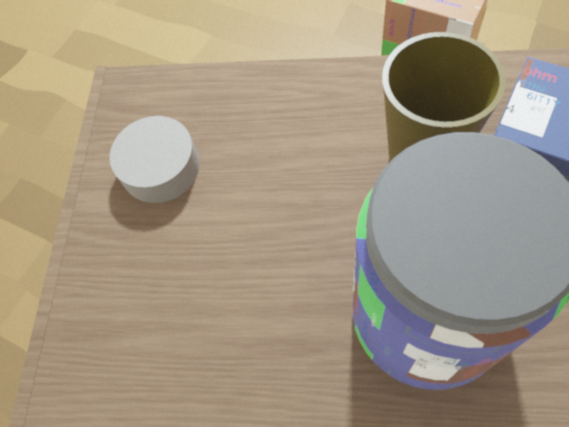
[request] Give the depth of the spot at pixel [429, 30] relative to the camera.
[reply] The spot at pixel [429, 30] sits about 552 mm away.
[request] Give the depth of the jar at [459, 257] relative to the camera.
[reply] The jar at [459, 257] sits about 202 mm away.
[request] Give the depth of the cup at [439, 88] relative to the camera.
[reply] The cup at [439, 88] sits about 345 mm away.
